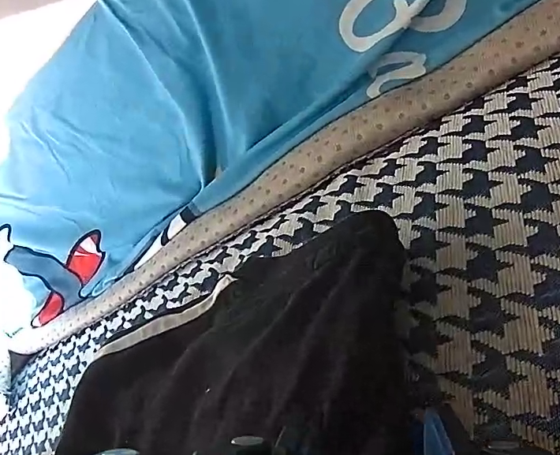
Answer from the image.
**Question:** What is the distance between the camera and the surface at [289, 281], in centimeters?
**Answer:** Around 23.8 cm.

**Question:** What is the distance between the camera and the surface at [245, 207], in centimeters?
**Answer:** Around 34.7 cm.

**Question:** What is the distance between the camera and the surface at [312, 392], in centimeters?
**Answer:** Around 18.6 cm.

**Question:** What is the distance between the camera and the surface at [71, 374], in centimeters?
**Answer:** Around 40.5 cm.

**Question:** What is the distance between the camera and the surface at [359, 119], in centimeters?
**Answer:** Around 31.1 cm.

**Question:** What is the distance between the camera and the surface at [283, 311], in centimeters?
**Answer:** Around 22.4 cm.

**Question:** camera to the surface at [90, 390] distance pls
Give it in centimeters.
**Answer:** Looks like 28.2 cm.

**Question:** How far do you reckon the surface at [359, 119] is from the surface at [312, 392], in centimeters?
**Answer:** It comes to 17.0 cm.

